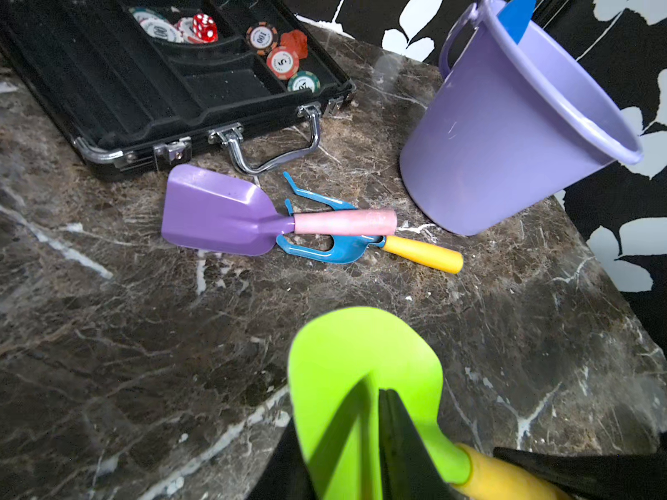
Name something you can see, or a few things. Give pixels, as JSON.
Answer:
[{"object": "green blade", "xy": [360, 351]}]

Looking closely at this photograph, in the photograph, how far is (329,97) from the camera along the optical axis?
0.327 meters

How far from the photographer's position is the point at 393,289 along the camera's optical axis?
11.24 inches

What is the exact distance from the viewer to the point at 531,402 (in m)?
0.292

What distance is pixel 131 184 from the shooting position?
0.227 meters

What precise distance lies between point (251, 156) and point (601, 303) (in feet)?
1.914

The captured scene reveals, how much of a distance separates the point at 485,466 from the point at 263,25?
44.5cm

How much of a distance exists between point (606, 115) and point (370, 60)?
0.358 m

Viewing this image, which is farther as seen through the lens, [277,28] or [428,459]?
[277,28]

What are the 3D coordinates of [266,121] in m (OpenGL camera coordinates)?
(-0.066, 0.120, -0.281)

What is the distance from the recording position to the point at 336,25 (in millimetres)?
512

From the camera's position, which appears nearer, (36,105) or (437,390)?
(437,390)

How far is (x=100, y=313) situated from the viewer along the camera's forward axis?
7.25 inches

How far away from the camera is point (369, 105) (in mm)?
422

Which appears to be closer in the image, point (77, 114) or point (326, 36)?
point (77, 114)

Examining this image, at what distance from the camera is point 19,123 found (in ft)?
0.702

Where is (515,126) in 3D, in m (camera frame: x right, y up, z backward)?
(0.158, 0.100, -0.231)

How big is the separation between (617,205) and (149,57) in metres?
0.811
